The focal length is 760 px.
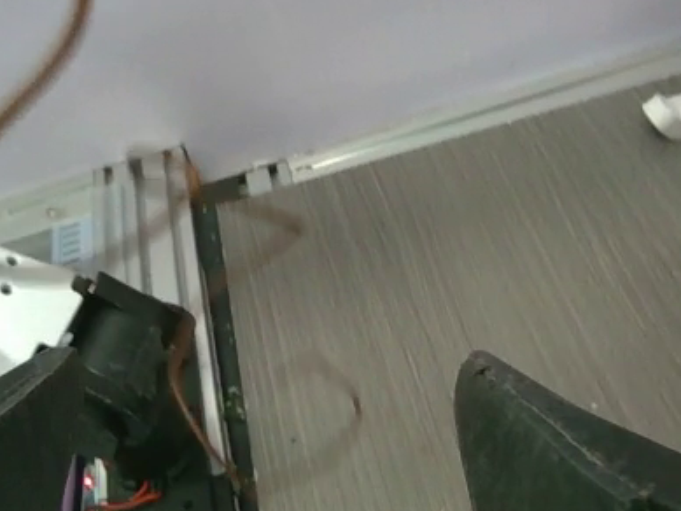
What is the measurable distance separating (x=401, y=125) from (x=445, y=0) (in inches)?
4.62

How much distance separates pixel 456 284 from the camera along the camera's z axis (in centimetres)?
55.5

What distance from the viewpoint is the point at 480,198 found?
604 mm

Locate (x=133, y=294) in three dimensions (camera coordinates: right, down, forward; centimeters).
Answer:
(-11.4, 2.2, 40.9)

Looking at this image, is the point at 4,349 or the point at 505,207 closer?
the point at 4,349

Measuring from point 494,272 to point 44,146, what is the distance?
0.419 metres

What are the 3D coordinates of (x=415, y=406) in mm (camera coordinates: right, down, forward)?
(48, 99, 496)

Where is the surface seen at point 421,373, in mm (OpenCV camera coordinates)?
(53, 79, 512)

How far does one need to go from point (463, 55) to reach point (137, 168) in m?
0.320

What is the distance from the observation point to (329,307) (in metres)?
0.561

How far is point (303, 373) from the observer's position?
52.8cm

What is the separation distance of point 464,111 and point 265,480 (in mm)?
398

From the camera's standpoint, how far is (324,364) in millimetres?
529

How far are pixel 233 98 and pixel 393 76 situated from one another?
14.9 centimetres

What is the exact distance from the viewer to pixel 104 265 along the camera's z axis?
62.9 cm

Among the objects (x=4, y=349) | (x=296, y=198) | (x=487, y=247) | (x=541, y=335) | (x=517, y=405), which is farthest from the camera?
(x=296, y=198)

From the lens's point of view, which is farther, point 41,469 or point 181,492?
point 181,492

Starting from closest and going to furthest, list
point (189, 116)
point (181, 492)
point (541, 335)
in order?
1. point (181, 492)
2. point (541, 335)
3. point (189, 116)

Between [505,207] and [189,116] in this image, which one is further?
[189,116]

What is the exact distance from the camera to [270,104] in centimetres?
70.3

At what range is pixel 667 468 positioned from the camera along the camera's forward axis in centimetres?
8.9

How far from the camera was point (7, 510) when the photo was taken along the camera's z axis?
0.347 ft

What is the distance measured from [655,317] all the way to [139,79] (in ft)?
1.484
